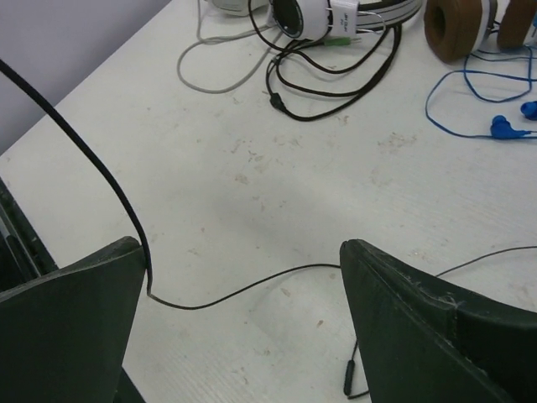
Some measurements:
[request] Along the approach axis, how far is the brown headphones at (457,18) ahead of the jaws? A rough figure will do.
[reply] Approximately 290 mm.
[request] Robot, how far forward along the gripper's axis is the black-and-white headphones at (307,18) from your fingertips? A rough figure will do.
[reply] Around 379 mm forward.
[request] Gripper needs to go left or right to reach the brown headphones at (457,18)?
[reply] Looks like right.
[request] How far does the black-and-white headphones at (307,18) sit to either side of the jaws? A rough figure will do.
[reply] 76 mm right to line up with the black-and-white headphones at (307,18).
